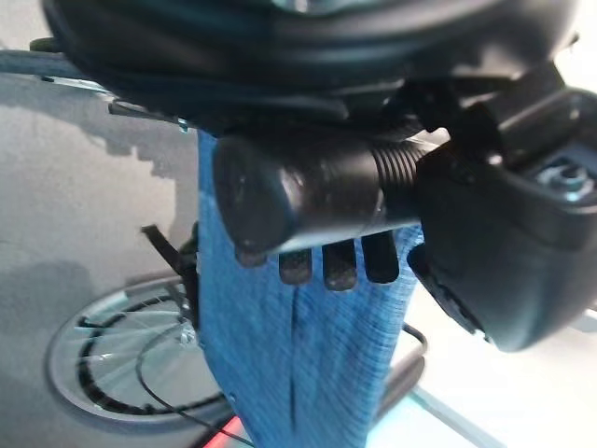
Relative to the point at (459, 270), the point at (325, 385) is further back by 6.6 inches.
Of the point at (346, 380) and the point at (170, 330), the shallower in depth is the point at (346, 380).
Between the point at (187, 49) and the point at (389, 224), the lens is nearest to the point at (187, 49).
